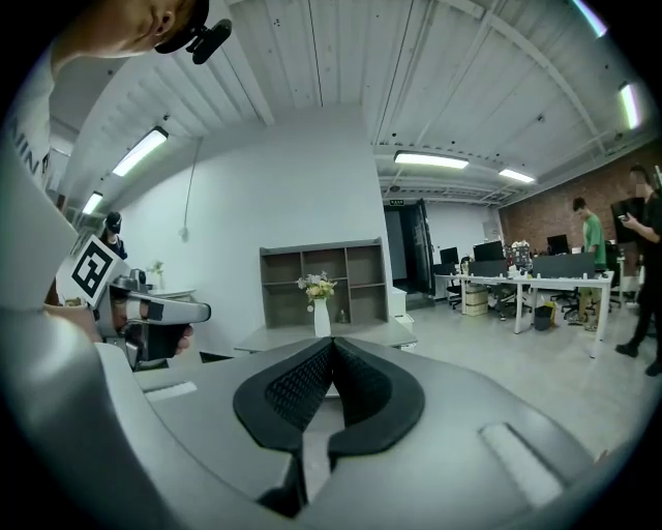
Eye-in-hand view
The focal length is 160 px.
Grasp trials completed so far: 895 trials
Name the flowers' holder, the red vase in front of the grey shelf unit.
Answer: The flowers are in a white vase, not a red one.
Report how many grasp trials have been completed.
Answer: 895 trials have been completed so far.
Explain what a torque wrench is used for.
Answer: A torque wrench is used to tighten a bolt or nut to a specific torque.
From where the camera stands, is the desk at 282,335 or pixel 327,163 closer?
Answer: The desk at 282,335.
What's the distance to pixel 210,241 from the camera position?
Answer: 1.22 m.
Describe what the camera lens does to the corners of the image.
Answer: The wide fisheye lens leaves the corners dark and bends the scene around the edges.
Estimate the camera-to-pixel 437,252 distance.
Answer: 3.58 m.
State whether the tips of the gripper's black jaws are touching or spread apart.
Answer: Touching
